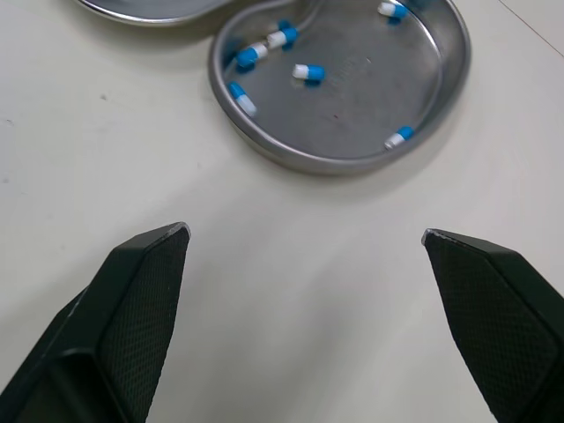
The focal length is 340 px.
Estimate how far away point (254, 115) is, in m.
0.174
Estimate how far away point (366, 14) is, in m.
0.221
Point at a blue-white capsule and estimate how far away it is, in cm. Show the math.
Pixel: (235, 90)
Edge pixels: (230, 82), (254, 115)
Size in the image = sqrt((254 - 230)^2 + (115 - 82)^2) = 41 px
True size ≈ 2.1 cm
Depth = focal length * true size / size in the image = 340 * 2.1 / 41 = 17.4 cm
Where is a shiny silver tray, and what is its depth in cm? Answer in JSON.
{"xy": [397, 74], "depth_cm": 21.3}
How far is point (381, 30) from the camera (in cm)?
22.1
